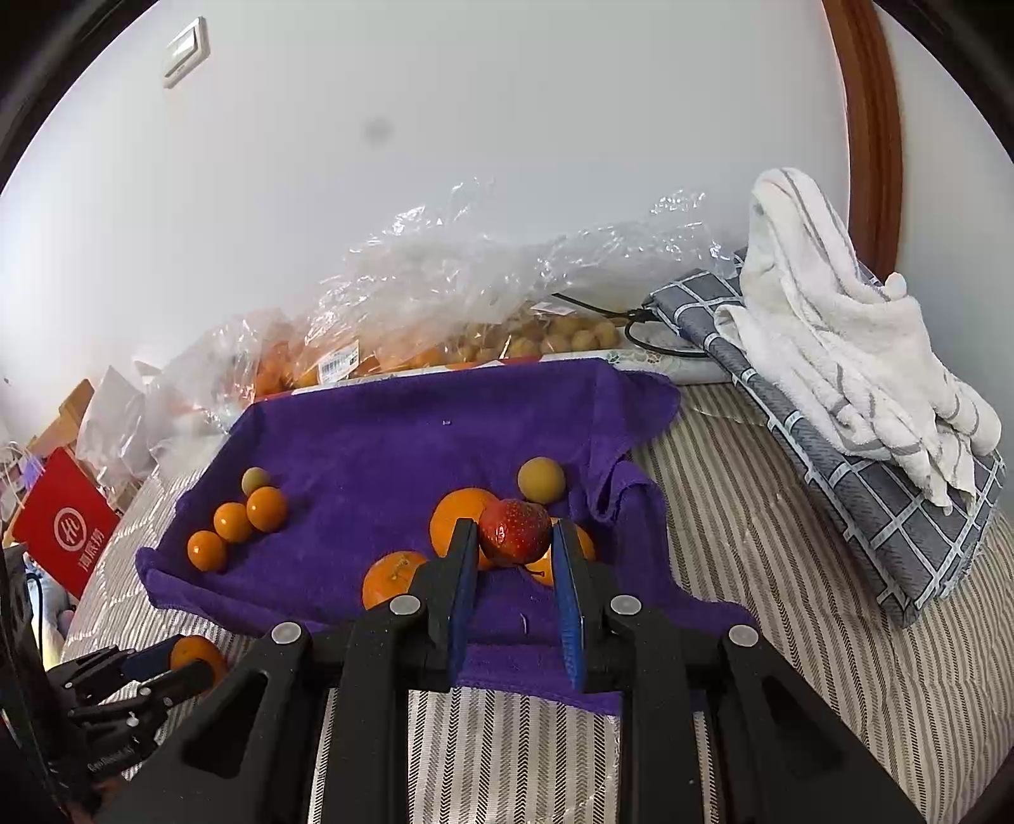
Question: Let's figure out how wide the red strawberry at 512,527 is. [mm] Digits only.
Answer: 21

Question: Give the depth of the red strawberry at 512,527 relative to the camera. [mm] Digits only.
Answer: 110

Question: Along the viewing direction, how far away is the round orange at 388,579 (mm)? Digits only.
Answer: 165

